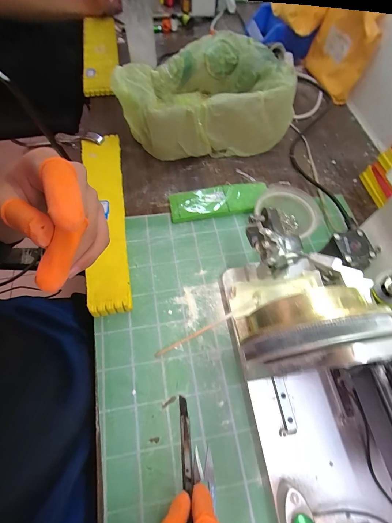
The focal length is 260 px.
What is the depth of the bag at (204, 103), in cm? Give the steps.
Opposite edges: (111, 89), (296, 89)
Physical span ≈ 36.1 cm
Span in the image = 296 − 111 = 185 px
Depth = focal length × physical span ÷ span in the image = 260 × 36.1 ÷ 185 = 50.7 cm
